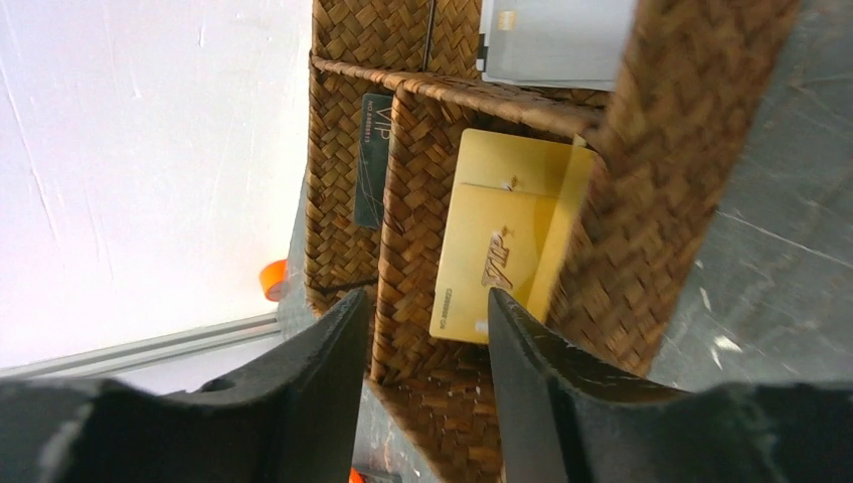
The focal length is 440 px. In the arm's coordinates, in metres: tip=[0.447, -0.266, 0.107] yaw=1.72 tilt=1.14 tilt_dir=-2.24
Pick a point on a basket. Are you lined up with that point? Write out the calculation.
Basket: at (665, 135)
Going straight down, the gripper lands at: (590, 265)
Gap right in the image ≈ 0.060 m
Gap up in the image ≈ 0.052 m
Image right, in the arm's axes = (cos(yaw), sin(yaw)) = (cos(1.72), sin(1.72)) = (-0.149, 0.989)
Image up, in the arm's axes = (-sin(yaw), cos(yaw)) = (-0.989, -0.149)
Move = gap right * image right + gap up * image up = 0.060 * (-0.149, 0.989) + 0.052 * (-0.989, -0.149) = (-0.060, 0.052) m
New position = tip + move = (0.447, -0.266) + (-0.060, 0.052) = (0.387, -0.214) m
Length of the move = sqrt((-0.060)^2 + 0.052^2) = 0.079 m
Lined up (within 0.02 m)? 0.079 >= 0.02, so no
